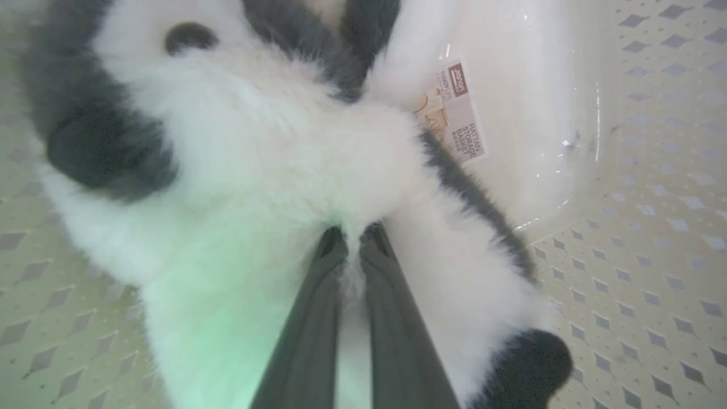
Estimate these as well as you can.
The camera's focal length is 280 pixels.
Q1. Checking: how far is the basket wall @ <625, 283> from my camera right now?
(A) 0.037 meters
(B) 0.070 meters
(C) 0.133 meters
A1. (C)

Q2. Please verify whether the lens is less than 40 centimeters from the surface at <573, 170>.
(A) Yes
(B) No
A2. (A)

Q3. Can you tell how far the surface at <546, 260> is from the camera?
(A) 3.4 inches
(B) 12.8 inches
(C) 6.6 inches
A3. (C)

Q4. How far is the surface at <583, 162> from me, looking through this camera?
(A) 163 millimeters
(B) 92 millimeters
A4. (A)

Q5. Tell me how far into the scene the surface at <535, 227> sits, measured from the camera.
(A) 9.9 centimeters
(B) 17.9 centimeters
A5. (B)

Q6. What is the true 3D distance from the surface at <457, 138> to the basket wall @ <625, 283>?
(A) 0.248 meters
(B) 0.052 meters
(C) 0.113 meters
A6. (C)

